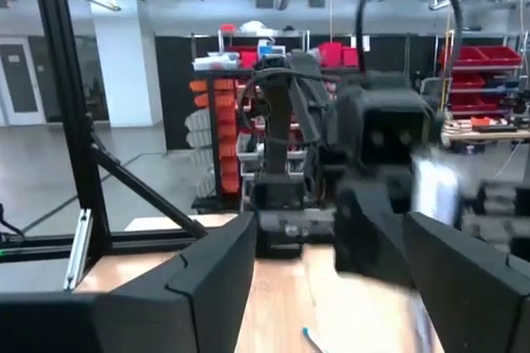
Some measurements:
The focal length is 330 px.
Prompt: How far must the jaws travel forward to reach the level of the toothbrush in centimeters? Return JSON.
Response: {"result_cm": 26.1}

